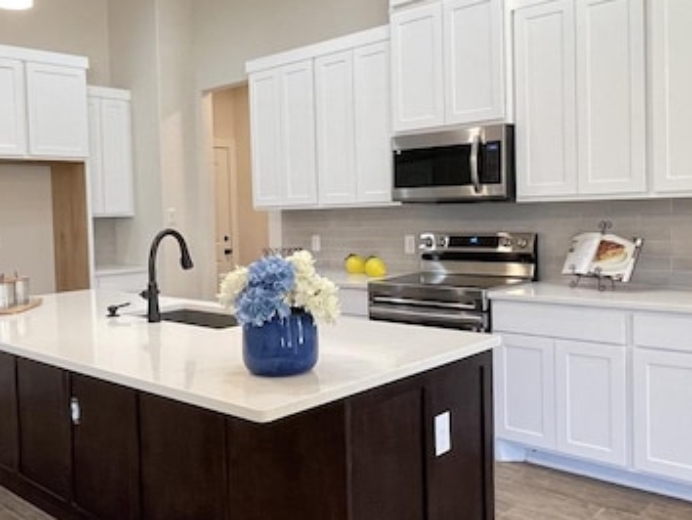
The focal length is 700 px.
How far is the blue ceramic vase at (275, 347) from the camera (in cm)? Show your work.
Edge pixels: (241, 343), (319, 343)
Real size ~ 21.2 cm
Size in pixels = 319 - 241 = 78 px
Depth = focal length * real size / size in pixels = 700 * 21.2 / 78 = 190.3 cm
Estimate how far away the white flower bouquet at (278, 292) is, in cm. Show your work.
Edge pixels: (217, 295), (338, 294)
Real size ~ 33.0 cm
Size in pixels = sqrt((338 - 217)**2 + (295 - 294)**2) = 121 px
Depth = focal length * real size / size in pixels = 700 * 33.0 / 121 = 190.9 cm
